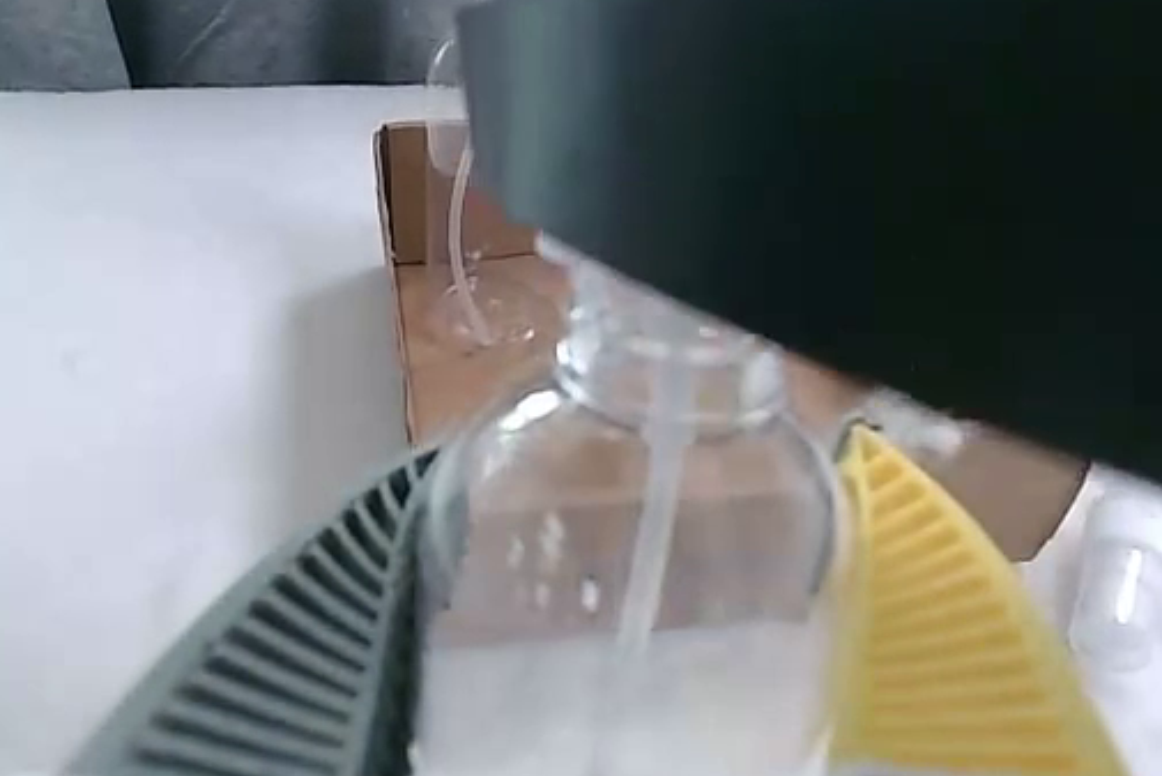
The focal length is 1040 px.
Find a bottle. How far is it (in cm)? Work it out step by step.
Position in the image: (629, 539)
Opposite edges: (419, 546), (833, 563)
Span in pixels = sqrt((833 - 419)^2 + (563 - 546)^2) = 414 px
Actual span ≈ 4.3 cm
Distance from the camera = focal length * actual span / span in pixels = 1040 * 4.3 / 414 = 10.8 cm
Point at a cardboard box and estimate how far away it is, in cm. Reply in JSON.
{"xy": [1031, 482], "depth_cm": 25.5}
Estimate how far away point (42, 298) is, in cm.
38.8
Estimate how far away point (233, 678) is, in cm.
8.6
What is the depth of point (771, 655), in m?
0.10
